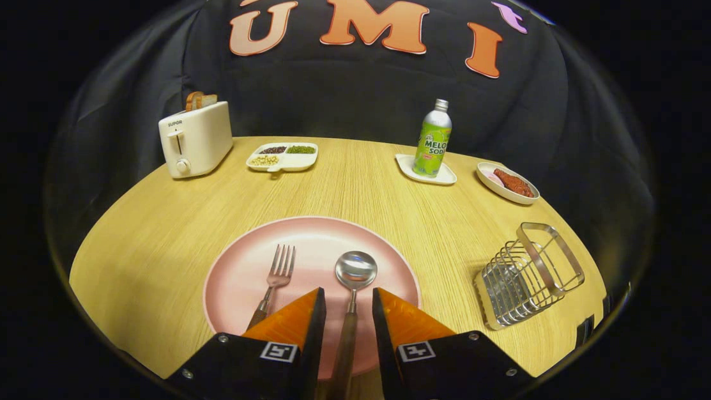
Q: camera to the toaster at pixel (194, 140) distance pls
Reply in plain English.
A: Maybe 0.310 metres.
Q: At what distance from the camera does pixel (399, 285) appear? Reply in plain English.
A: Maybe 0.184 metres.
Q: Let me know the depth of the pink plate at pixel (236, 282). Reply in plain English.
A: Close to 0.169 metres.
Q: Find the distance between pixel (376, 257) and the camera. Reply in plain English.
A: Close to 0.218 metres.
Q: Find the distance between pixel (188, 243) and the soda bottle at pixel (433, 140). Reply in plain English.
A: Looks like 0.462 metres.
